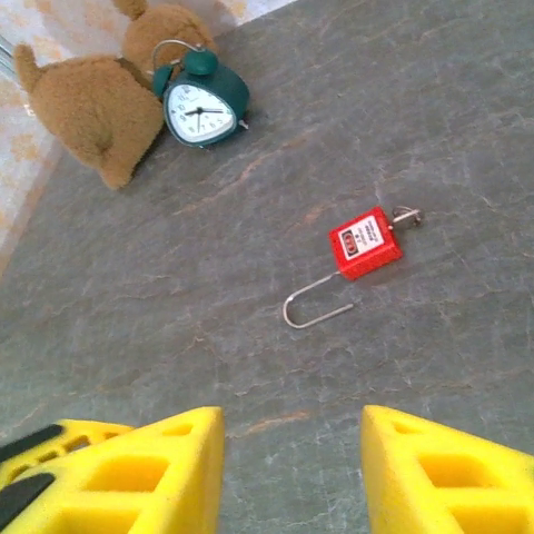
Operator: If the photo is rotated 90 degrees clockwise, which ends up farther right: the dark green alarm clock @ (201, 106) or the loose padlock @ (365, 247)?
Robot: The dark green alarm clock
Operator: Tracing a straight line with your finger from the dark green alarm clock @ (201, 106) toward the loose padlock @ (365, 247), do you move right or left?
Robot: Right
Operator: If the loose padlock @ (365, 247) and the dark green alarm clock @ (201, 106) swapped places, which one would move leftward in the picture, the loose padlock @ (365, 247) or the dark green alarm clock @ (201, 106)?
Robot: The loose padlock
